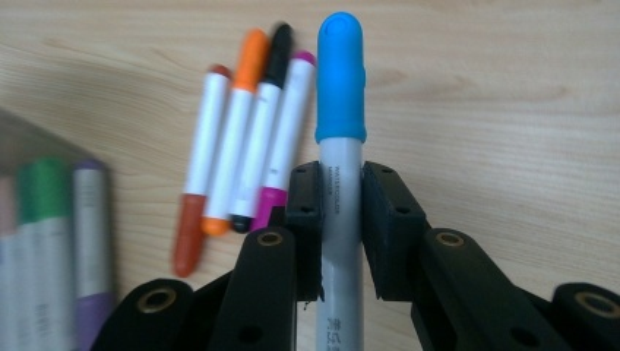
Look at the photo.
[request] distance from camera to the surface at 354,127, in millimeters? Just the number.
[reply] 100
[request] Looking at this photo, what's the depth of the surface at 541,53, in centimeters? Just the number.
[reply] 18
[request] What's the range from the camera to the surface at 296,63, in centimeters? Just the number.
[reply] 19
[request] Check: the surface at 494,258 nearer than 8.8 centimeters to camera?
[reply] No
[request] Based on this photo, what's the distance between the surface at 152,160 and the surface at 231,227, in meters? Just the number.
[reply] 0.08
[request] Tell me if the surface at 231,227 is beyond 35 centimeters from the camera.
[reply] No
